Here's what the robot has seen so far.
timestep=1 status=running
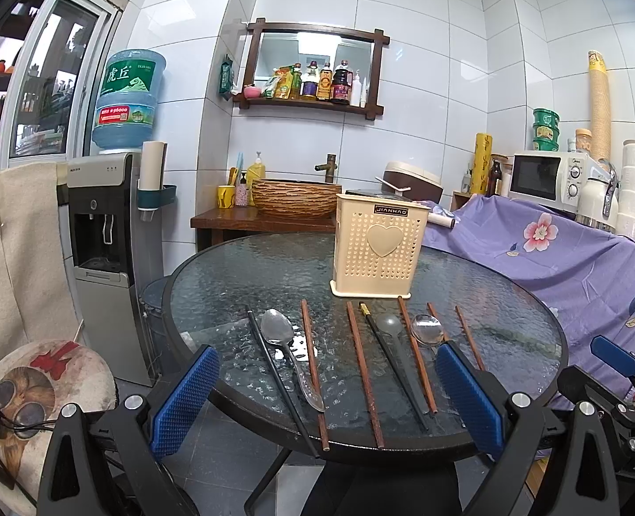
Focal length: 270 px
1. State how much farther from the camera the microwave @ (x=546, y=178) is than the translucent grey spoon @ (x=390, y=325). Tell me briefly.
It's 46.2 cm deeper.
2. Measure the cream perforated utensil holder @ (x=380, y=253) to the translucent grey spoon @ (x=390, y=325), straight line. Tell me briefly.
About 12.0 cm.
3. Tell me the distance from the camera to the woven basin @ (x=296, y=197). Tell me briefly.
Approximately 98.9 cm.
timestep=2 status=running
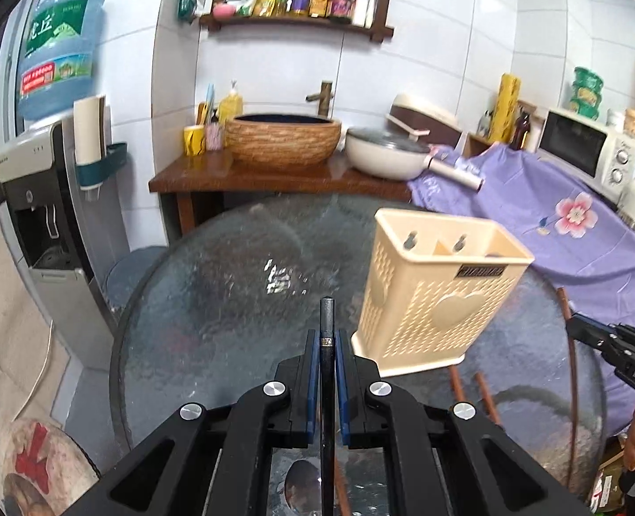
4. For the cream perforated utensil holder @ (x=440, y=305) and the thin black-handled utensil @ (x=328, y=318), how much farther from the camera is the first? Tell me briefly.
Just about 8.0 cm.
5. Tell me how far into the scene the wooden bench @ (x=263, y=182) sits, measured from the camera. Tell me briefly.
The wooden bench @ (x=263, y=182) sits about 71.8 cm away.
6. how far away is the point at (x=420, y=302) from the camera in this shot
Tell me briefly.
19.5 cm.
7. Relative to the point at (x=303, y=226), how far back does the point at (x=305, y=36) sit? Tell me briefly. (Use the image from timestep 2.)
It's 30.9 cm deeper.
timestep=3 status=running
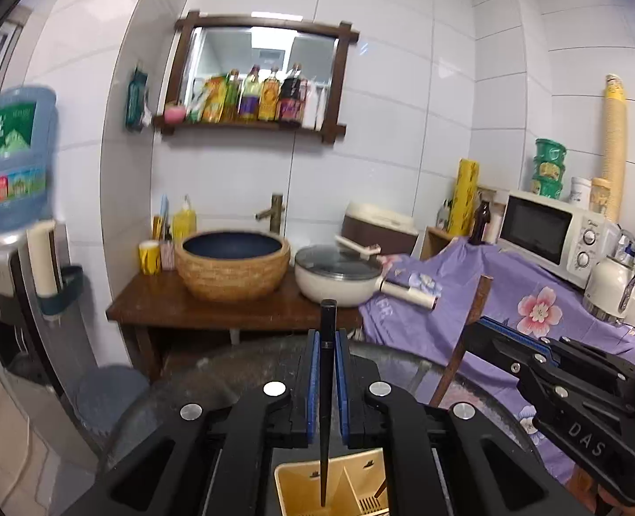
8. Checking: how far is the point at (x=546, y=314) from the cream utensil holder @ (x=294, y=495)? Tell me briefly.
81.5 cm
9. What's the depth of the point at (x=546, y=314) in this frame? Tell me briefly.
Approximately 58.7 cm.
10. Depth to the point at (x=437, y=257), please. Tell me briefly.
Maybe 107.9 cm.
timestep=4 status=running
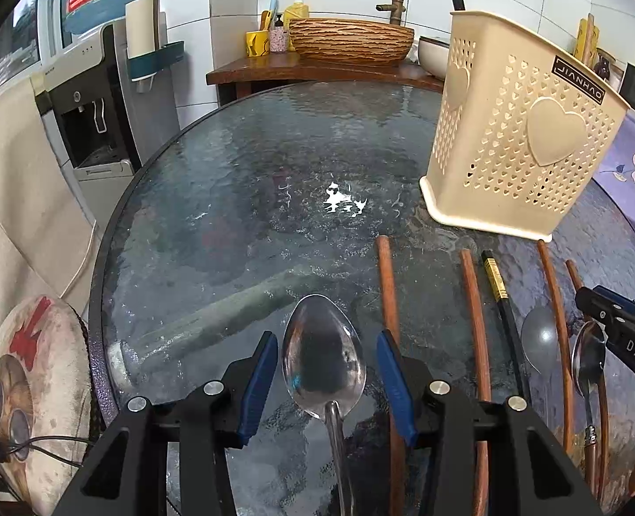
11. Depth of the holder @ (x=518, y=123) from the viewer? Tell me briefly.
Somewhere near 11.5 cm.
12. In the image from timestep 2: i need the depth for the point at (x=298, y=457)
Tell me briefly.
Maybe 18.6 cm.
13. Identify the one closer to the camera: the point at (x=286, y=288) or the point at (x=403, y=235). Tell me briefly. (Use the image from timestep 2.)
The point at (x=403, y=235) sits closer.
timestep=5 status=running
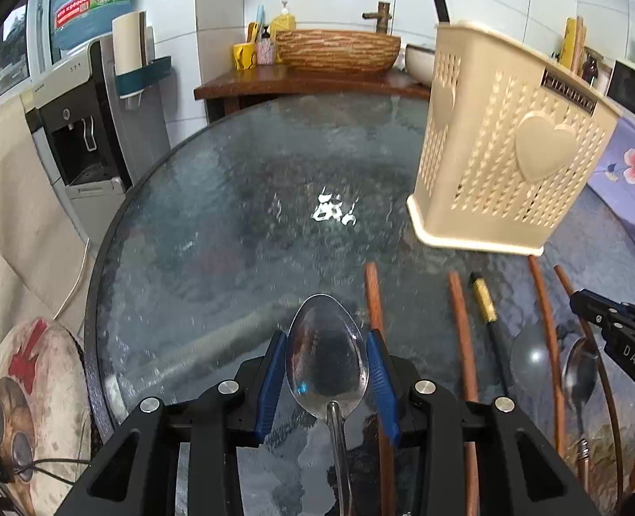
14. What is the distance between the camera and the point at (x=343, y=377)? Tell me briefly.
It's roughly 10.6 cm from the lens.
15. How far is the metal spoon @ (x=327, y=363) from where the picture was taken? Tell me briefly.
About 10.7 cm.
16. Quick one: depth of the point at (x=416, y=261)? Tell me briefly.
18.3 cm or so.
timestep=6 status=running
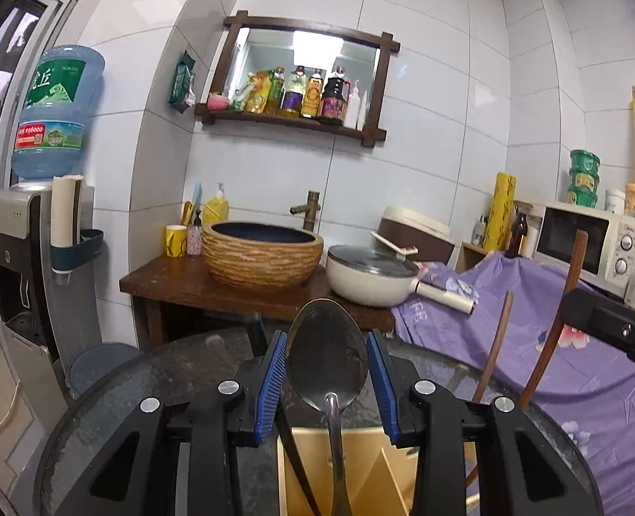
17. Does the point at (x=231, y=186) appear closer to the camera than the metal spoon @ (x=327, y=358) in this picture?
no
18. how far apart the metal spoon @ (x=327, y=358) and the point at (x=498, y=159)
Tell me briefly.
Around 145.2 cm.
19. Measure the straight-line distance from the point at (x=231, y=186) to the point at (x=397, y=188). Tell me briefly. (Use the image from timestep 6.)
The distance is about 69.7 cm.
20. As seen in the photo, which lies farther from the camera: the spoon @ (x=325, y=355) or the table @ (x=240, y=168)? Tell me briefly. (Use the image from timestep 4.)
The table.
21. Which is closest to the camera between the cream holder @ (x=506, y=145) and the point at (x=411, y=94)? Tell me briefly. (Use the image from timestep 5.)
Pretty sure it's the cream holder @ (x=506, y=145).
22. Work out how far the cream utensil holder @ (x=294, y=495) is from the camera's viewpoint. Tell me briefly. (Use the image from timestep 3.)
Roughly 21.1 cm from the viewpoint.
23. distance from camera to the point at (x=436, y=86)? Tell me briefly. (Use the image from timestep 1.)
Estimated at 123.8 cm.
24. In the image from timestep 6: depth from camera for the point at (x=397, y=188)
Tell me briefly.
Looks like 110.2 cm.
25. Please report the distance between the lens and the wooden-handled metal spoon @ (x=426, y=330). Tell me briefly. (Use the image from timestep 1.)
It's 30.9 cm away.
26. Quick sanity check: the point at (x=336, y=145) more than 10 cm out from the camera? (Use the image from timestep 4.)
yes
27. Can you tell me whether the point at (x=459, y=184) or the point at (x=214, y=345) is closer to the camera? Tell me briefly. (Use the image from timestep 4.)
Looks like the point at (x=214, y=345).
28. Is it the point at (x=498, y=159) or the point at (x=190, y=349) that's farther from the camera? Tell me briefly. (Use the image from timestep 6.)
The point at (x=498, y=159) is the farther one.
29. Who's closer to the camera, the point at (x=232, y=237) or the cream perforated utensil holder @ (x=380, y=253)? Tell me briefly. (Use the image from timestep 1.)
The cream perforated utensil holder @ (x=380, y=253) is closer.
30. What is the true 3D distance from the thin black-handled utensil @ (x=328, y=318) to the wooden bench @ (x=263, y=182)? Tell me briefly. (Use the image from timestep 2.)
Estimated: 66.2 cm.
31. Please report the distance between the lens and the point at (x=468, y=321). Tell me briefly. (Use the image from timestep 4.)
About 13.8 cm from the camera.
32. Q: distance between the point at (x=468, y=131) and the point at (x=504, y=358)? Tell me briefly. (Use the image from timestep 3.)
Around 144.7 cm.
